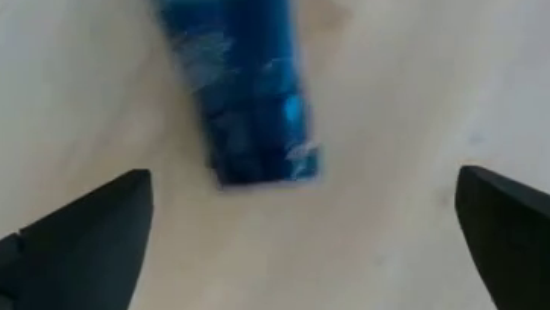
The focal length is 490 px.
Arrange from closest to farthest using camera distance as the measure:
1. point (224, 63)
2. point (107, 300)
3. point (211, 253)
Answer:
point (107, 300) < point (224, 63) < point (211, 253)

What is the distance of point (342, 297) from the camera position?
15.2 centimetres

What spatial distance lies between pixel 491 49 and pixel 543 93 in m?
0.022

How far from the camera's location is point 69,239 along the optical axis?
0.073 m

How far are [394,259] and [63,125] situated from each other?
10.4 centimetres

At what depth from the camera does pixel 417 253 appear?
154 millimetres

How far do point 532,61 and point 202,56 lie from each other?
106 millimetres

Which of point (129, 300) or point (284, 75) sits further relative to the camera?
point (284, 75)

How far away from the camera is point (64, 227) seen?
0.077 metres

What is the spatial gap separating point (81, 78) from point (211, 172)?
0.147ft

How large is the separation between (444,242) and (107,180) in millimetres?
102

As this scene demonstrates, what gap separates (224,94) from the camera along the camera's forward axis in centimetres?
12.0

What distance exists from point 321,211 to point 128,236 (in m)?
0.069

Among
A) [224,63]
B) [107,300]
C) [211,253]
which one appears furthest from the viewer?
[211,253]

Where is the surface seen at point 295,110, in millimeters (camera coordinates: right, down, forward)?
(5, -11, 121)

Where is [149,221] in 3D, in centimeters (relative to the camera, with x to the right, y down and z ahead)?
(-2.7, 1.4, 10.8)

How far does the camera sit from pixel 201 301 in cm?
14.5

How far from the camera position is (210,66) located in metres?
0.118

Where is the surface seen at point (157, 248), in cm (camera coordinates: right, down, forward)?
(-3.3, 2.6, 14.2)

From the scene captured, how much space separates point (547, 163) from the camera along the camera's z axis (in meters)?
0.159

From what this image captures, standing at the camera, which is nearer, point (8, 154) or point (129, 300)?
point (129, 300)

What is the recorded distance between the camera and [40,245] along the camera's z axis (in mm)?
71

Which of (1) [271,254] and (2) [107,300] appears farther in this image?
(1) [271,254]
